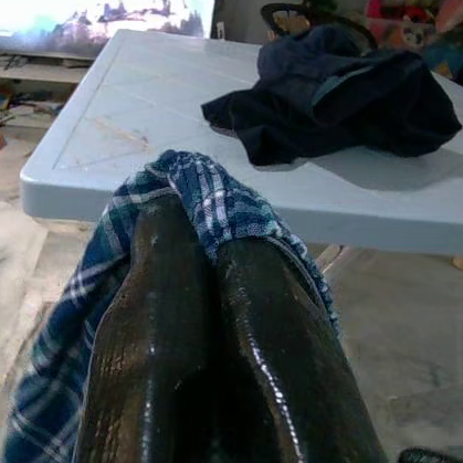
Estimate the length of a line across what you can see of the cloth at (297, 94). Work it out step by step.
Physical span: about 27.1 cm
Edges: (216, 99), (440, 87)
Span in the image = sqrt((440 - 216)^2 + (99 - 87)^2) = 224 px
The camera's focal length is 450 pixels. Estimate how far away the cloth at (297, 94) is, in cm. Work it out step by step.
Depth = focal length * physical span / span in the image = 450 * 27.1 / 224 = 54.4 cm
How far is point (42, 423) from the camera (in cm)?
12.4
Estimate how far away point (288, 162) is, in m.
0.524
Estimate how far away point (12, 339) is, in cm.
110.8
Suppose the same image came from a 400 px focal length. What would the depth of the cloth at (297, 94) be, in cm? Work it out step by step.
Depth = focal length * physical span / span in the image = 400 * 27.1 / 224 = 48.4 cm
